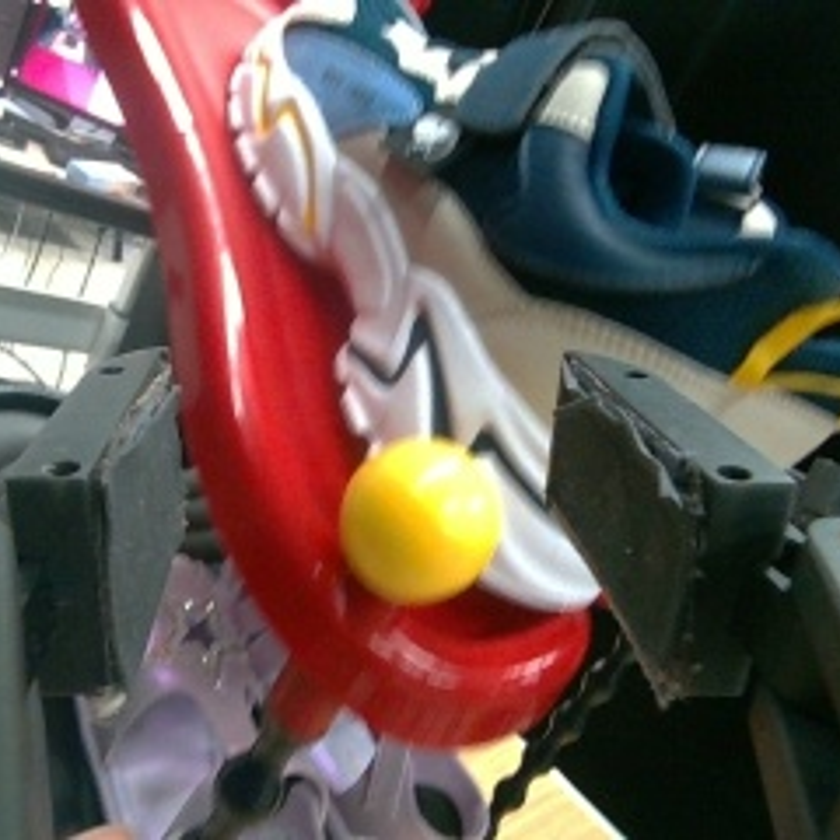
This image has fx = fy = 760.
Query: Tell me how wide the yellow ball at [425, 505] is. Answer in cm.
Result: I'd estimate 3.1 cm.
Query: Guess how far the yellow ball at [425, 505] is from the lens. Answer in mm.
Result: That's 141 mm.
